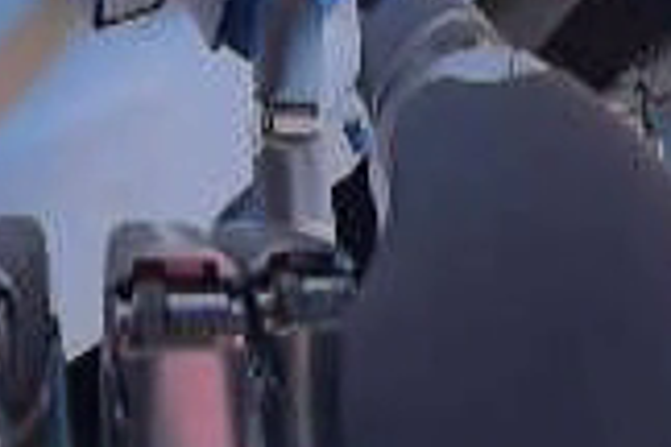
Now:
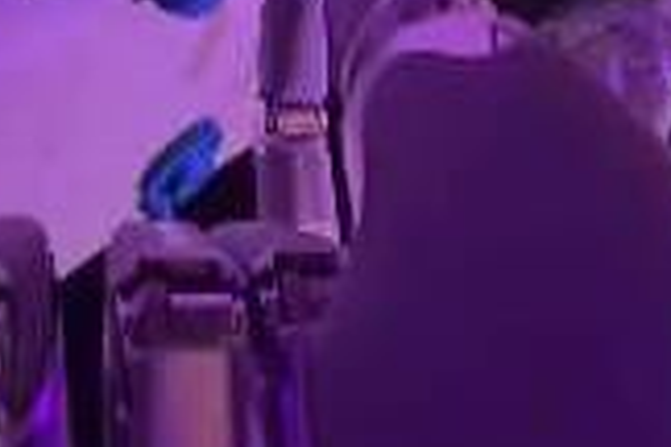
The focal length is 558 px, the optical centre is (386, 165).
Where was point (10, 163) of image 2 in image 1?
[82, 212]
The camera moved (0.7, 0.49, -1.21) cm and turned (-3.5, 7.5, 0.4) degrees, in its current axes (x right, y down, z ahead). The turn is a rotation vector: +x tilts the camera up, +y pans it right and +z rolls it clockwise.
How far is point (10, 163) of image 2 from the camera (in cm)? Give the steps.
In image 1: (82, 212)
Lens distortion: too large to triangulate
Depth ~ 19.5 cm
